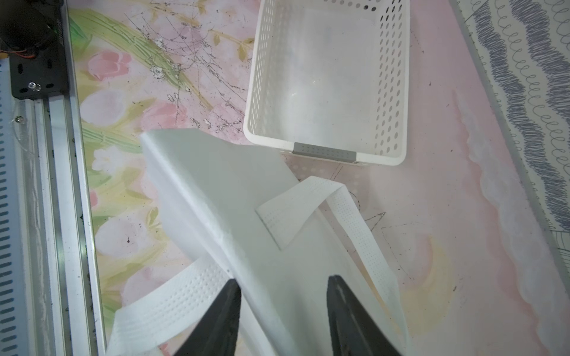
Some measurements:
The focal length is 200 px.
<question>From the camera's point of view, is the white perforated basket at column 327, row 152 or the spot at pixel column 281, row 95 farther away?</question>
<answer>The spot at pixel column 281, row 95.</answer>
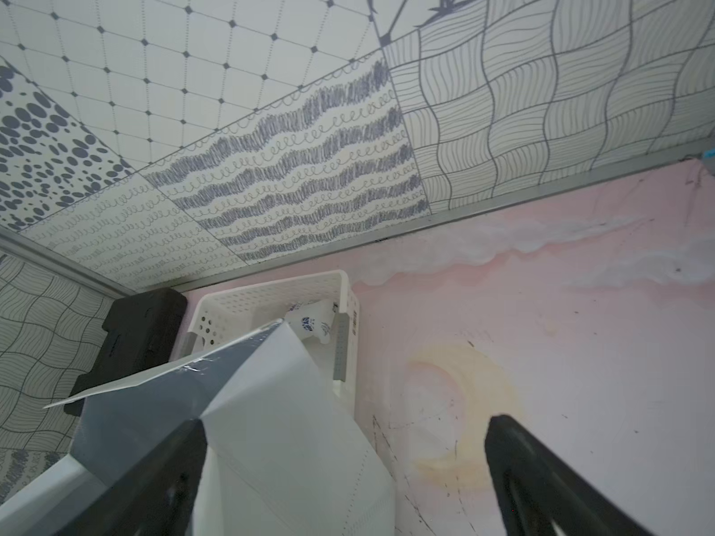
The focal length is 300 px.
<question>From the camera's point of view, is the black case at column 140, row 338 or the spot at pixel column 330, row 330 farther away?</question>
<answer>The black case at column 140, row 338.</answer>
